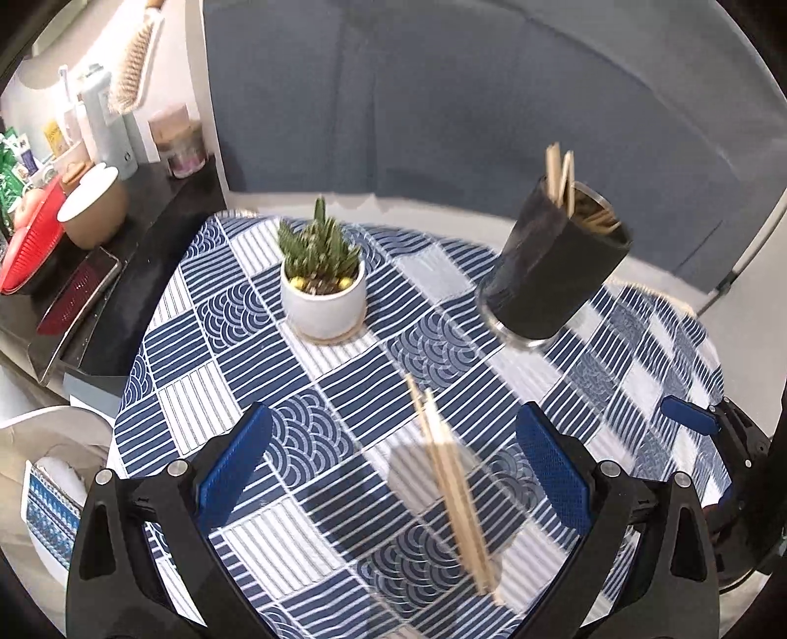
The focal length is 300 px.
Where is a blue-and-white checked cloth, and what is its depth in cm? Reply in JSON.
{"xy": [337, 542], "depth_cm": 18.9}
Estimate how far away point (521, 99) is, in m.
0.27
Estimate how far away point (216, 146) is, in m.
0.34
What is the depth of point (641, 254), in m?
0.45
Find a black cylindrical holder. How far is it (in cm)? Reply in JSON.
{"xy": [553, 265], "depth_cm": 23.1}
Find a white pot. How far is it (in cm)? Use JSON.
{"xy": [320, 318], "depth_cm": 24.6}
